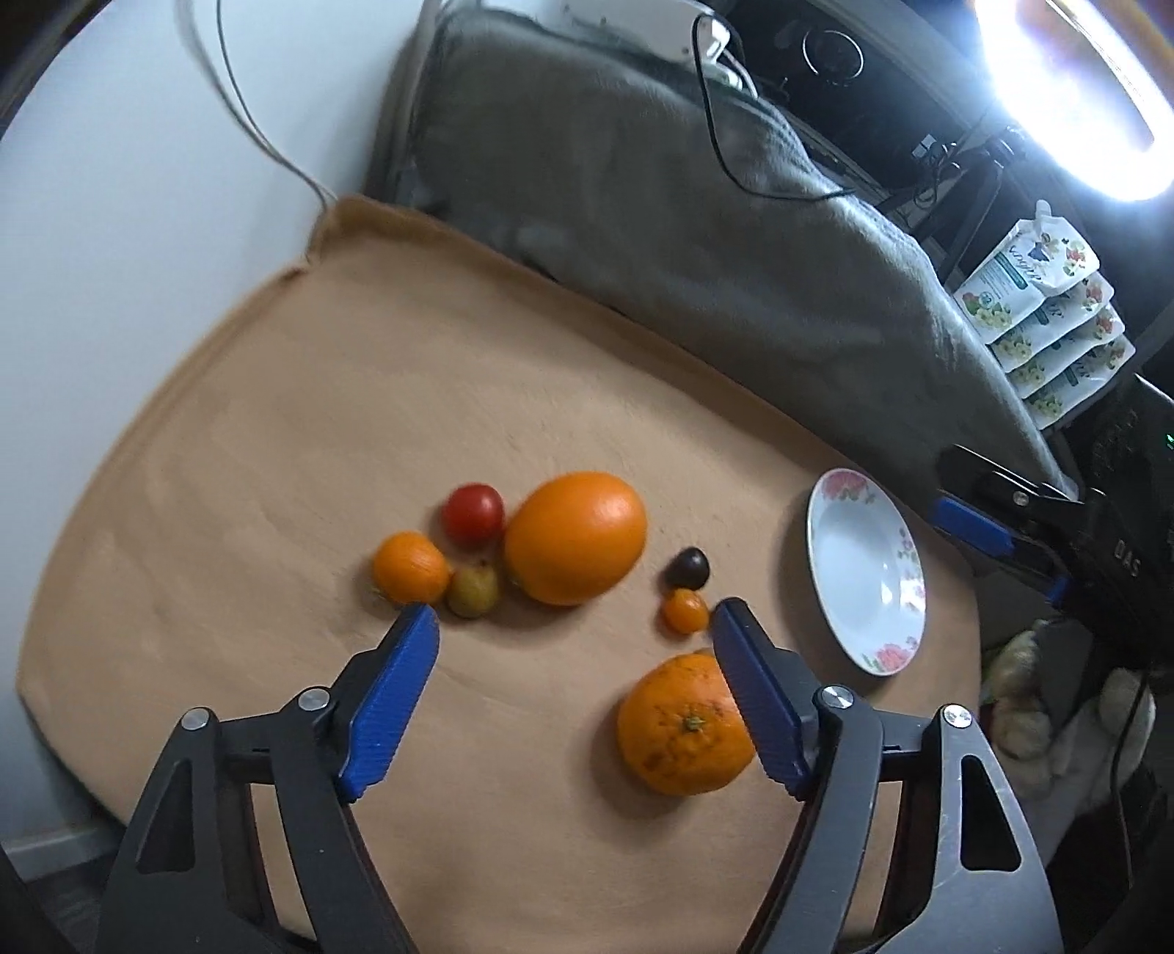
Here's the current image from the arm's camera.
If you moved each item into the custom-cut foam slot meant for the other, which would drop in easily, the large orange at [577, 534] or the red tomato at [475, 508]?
the red tomato
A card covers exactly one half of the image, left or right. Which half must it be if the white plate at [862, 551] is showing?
left
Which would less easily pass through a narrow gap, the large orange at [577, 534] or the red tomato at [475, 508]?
the large orange
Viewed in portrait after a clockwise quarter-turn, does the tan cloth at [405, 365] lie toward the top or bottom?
top
